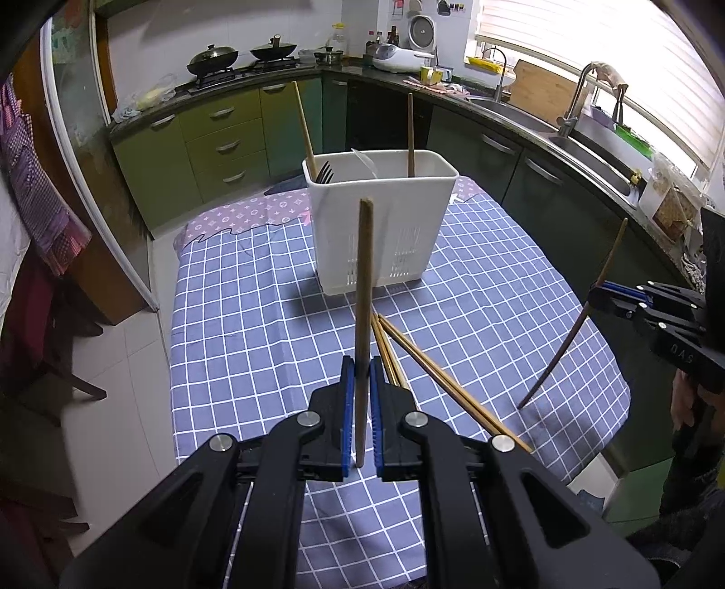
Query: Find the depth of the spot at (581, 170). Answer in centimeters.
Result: about 55.3 centimeters
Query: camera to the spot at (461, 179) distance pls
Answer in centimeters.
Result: about 55.5 centimeters
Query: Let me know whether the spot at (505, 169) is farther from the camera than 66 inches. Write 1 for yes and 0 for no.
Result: 0
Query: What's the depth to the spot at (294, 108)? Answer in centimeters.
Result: about 138.4 centimeters
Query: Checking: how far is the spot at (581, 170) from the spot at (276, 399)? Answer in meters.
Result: about 0.913 meters
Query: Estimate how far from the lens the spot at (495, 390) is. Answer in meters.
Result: about 0.277 meters
